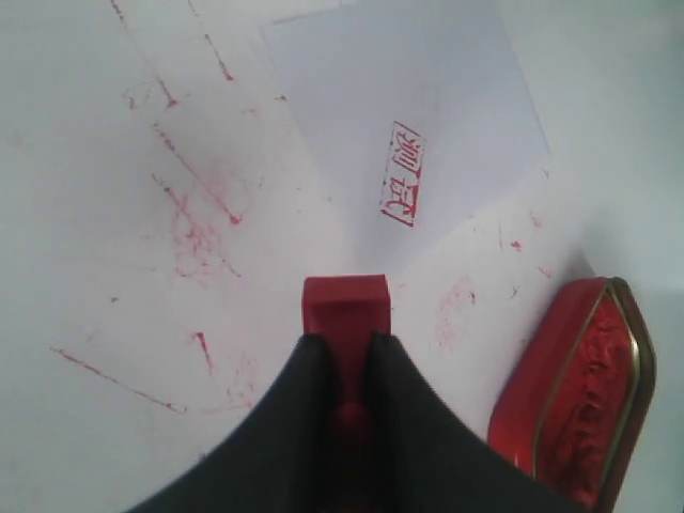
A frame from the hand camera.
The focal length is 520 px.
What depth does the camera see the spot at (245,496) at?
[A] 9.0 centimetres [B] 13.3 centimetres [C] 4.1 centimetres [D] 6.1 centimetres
D
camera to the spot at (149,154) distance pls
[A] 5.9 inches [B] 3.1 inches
A
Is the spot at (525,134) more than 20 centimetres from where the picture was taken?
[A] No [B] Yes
B
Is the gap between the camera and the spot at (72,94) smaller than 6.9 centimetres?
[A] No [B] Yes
A
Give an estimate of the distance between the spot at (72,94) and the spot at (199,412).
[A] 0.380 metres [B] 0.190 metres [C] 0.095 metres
C
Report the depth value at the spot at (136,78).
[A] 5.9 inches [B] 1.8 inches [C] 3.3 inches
A
